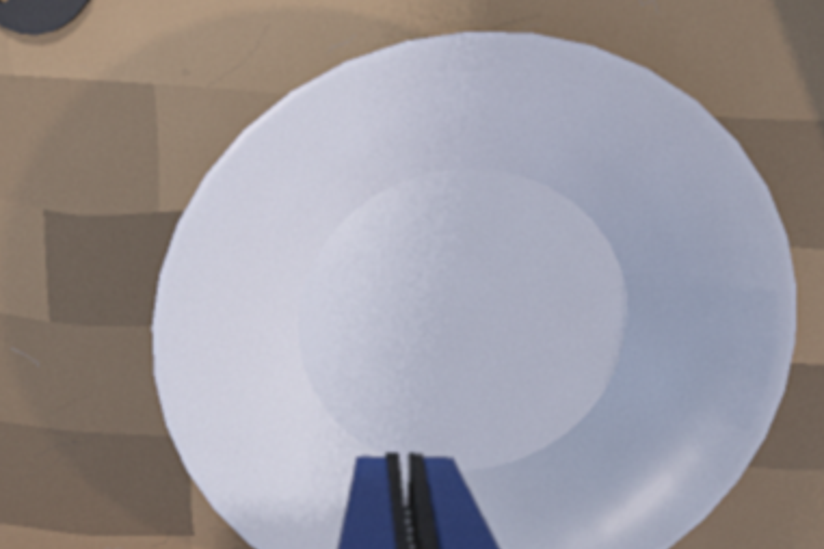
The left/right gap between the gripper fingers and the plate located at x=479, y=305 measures 1.0 inches right.
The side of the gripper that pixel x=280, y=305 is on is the left.
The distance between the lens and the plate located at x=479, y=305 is 7.7 inches.
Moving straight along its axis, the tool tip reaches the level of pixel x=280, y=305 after 3.7 inches.
